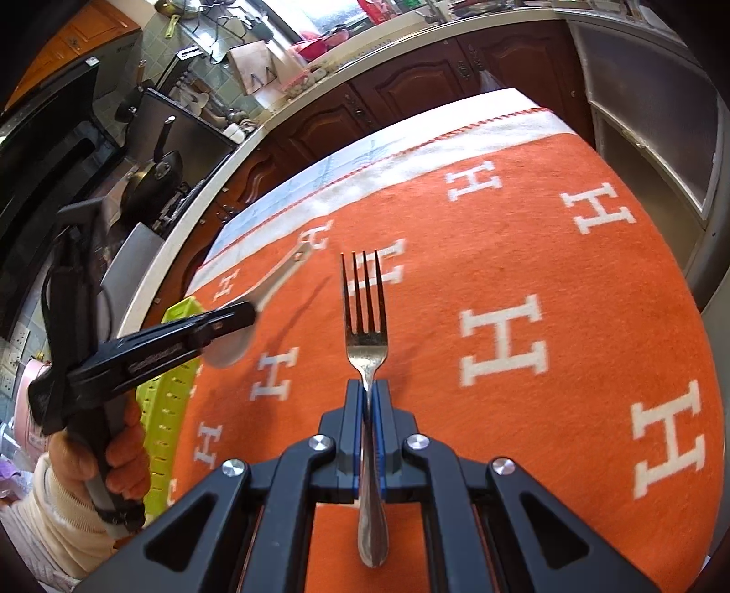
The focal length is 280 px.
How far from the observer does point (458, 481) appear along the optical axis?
2.39 inches

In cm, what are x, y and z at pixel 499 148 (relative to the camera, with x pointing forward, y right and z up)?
(20.8, 12.7, 15.7)

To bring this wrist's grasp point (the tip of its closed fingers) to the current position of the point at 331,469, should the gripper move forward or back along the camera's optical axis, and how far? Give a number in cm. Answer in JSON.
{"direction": "back", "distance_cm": 5.6}

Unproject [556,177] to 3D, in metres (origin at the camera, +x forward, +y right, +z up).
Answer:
(0.159, 0.148, 0.106)

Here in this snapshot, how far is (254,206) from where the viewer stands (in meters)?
0.527

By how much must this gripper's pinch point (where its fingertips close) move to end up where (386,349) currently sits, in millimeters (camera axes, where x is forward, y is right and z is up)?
(10, 9, 19)

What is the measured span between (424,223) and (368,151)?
223 mm

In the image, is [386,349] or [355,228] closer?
[386,349]

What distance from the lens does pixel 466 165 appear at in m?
0.220

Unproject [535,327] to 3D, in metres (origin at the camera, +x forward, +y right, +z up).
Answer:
(0.126, 0.088, -0.007)

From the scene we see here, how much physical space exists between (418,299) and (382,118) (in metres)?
0.845

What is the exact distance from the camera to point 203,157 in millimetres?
812

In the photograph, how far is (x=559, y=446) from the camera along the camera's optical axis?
9.2cm

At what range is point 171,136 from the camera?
25.99 inches

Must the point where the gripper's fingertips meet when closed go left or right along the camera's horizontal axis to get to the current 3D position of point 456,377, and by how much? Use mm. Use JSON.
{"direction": "right", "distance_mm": 47}

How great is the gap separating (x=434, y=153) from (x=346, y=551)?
1.145ft

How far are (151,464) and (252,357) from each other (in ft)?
0.648

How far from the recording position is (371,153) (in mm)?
345

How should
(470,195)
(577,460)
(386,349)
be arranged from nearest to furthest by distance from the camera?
(577,460) → (386,349) → (470,195)

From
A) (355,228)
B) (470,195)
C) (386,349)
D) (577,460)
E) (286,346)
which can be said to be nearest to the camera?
(577,460)

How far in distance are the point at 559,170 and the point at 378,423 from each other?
224 millimetres

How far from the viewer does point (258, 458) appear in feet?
0.596

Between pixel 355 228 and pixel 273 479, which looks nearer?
pixel 273 479

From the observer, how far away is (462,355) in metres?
0.143

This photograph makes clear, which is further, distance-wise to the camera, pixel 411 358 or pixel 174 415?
pixel 174 415

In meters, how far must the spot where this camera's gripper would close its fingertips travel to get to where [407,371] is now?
0.035

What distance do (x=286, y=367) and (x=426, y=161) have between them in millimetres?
244
